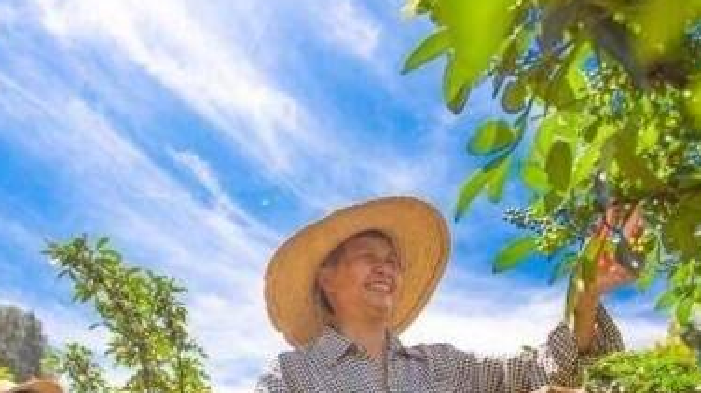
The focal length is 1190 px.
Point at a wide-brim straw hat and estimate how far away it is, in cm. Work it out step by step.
Pixel: (334, 231)
Opposite edges: (267, 298), (448, 228)
Size in the image = √((448 - 267)² + (298 - 228)²) = 194 px
Actual size ≈ 44.3 cm
Distance = focal length × actual size / size in the image = 1190 × 44.3 / 194 = 271.7 cm
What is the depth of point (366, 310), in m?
2.52
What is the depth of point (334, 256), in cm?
268.8
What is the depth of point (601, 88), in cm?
150.5
